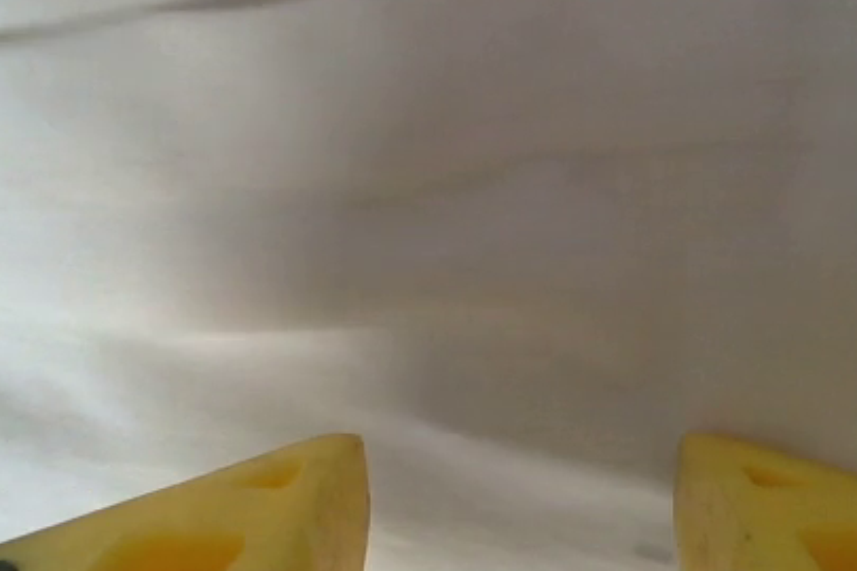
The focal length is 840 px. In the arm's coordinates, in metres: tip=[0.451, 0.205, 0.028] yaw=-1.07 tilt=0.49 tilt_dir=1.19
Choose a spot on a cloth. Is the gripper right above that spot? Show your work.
Cloth: at (523, 68)
Going straight down, the gripper lands at: (561, 423)
Error right in the picture: about -0.005 m
Error up in the picture: about 0.046 m
Picture right, in the arm's axes = (cos(yaw), sin(yaw)) = (cos(-1.07), sin(-1.07)) = (0.480, -0.877)
Picture up, in the arm's axes = (-sin(yaw), cos(yaw)) = (0.877, 0.480)
Move = error right * picture right + error up * picture up = -0.005 * (0.480, -0.877) + 0.046 * (0.877, 0.480) = (0.038, 0.026) m
Target = tip + move = (0.451, 0.205) + (0.038, 0.026) = (0.489, 0.231) m
Distance to move = sqrt(0.038^2 + 0.026^2) = 0.046 m
Lined up (within 0.02 m)? 0.046 >= 0.02, so no
